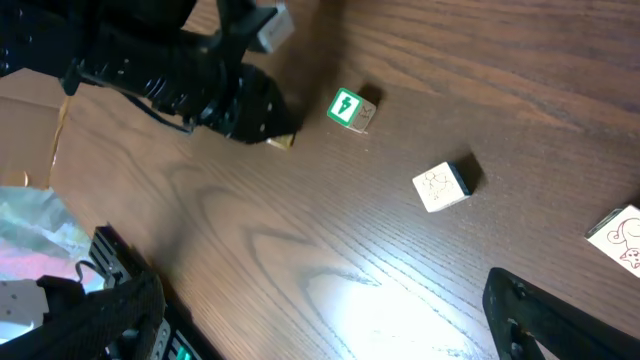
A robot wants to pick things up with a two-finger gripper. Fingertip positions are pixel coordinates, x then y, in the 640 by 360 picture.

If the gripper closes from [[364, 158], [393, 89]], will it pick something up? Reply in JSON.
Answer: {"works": false, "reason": "slips"}

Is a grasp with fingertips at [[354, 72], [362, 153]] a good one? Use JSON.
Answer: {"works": true}

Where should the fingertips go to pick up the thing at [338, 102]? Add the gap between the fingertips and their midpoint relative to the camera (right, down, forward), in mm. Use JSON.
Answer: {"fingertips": [[340, 144], [371, 80]], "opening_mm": 69, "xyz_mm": [38, -65, 322]}

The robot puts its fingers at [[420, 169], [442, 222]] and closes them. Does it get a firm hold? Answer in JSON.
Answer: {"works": true}

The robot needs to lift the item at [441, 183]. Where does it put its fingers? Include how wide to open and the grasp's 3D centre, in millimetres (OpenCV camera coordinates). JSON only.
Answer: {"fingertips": [[417, 203], [476, 172]], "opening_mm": 54, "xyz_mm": [106, 8, 268]}

